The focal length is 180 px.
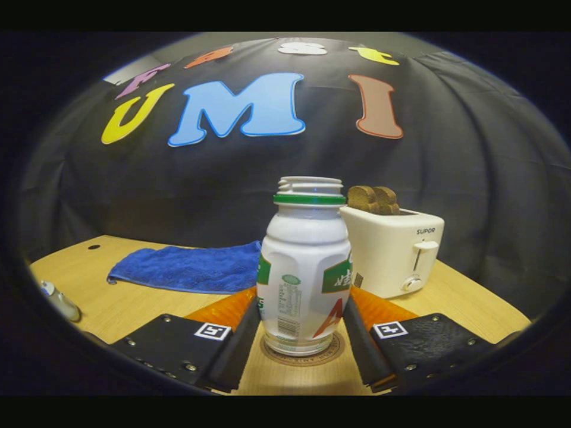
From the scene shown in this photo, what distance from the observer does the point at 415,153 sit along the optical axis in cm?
37.2

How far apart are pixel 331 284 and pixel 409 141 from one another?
0.51 metres

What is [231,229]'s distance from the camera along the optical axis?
446 mm

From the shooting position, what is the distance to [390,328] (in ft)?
0.19

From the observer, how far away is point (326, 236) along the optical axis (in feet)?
0.30

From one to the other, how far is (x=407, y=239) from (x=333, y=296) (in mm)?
163

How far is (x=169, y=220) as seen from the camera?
0.45m

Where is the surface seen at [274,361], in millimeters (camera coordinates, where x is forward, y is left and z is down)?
(113, 12, 160)

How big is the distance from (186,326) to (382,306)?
118mm

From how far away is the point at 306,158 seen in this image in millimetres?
397

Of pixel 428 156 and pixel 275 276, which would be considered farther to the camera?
pixel 428 156

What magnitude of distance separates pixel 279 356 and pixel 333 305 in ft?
0.33

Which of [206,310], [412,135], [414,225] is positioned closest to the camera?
[206,310]

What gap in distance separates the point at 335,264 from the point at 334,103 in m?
0.46

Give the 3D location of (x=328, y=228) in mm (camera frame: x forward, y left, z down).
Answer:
(92, -22, 8)

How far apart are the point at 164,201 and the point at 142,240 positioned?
0.22 m

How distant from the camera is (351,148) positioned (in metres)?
0.39

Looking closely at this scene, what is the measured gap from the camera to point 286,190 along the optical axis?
0.10 meters

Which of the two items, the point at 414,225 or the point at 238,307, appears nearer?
the point at 238,307

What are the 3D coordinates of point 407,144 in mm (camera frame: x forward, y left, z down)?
(369, -334, -231)

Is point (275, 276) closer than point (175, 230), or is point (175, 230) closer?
point (275, 276)

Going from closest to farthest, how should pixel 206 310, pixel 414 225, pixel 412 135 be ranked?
pixel 206 310 < pixel 414 225 < pixel 412 135

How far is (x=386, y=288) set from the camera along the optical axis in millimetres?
205
